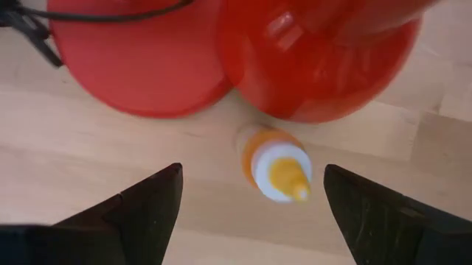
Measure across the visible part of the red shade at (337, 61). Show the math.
True size ~ 10.6 cm
Opposite edges: (222, 61), (404, 61)
Size in the image = 404 - 222 = 182 px
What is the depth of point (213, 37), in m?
0.17
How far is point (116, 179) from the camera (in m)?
0.20
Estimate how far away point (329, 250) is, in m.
0.21
